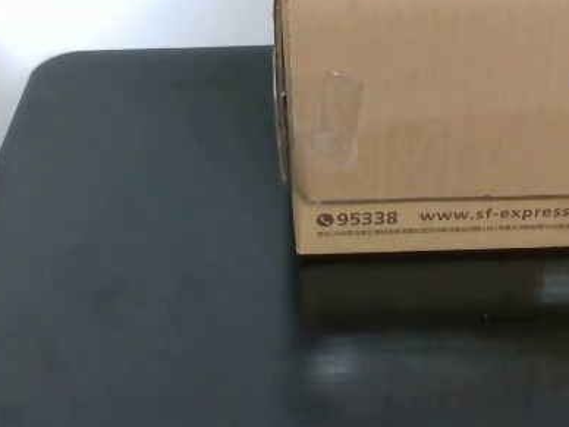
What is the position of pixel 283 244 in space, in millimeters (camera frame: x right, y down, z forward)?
(0, 15, 434)

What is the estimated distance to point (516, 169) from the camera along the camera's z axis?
1.266ft

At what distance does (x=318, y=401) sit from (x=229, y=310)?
66 millimetres

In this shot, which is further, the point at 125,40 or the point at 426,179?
the point at 125,40

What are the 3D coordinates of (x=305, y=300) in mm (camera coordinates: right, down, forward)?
(10, 40, 405)

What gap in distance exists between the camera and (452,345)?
1.246 feet

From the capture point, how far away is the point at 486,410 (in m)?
0.353

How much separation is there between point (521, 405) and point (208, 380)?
5.03 inches

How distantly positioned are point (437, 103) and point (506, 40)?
3.7 centimetres

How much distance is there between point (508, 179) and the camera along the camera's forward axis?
0.390 meters

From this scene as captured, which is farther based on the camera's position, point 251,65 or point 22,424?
point 251,65

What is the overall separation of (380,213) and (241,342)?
0.283ft

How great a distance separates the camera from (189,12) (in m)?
0.579

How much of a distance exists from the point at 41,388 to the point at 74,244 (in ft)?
0.293

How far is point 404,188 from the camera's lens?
39.4 centimetres

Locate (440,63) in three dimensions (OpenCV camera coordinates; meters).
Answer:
(0.062, -0.059, 0.350)

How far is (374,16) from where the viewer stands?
33.7cm

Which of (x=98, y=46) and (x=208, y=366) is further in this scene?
(x=98, y=46)

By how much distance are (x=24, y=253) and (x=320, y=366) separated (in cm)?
16.4

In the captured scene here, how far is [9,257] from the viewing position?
43.8cm

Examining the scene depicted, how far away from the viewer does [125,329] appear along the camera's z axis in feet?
1.303
